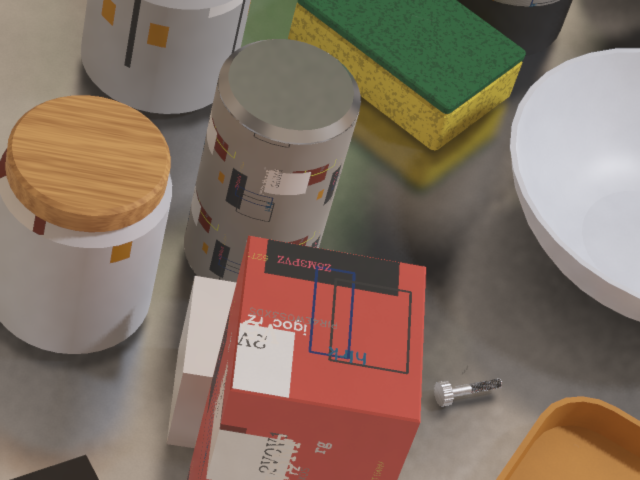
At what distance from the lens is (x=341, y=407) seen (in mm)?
677

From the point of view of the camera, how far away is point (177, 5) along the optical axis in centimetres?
94.5

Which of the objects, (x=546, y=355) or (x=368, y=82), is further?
(x=368, y=82)

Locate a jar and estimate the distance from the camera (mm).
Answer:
(81, 223), 824 mm

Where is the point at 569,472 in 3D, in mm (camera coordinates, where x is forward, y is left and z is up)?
(904, -118, -110)

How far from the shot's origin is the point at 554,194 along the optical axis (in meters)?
1.010

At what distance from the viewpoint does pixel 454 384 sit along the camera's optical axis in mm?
929

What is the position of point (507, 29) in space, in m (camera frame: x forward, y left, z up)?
(1.073, -0.105, 0.118)

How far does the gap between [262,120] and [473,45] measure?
226 millimetres

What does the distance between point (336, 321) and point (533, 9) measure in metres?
0.411

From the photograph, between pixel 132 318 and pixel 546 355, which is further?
pixel 546 355

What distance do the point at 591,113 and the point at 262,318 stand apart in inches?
15.20

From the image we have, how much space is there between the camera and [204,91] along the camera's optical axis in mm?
999

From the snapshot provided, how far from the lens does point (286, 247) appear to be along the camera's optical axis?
0.720 metres

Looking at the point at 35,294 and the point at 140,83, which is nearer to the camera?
the point at 35,294

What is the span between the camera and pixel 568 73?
1.010 metres

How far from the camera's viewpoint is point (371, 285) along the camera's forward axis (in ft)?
2.350

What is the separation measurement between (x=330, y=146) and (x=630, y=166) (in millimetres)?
244
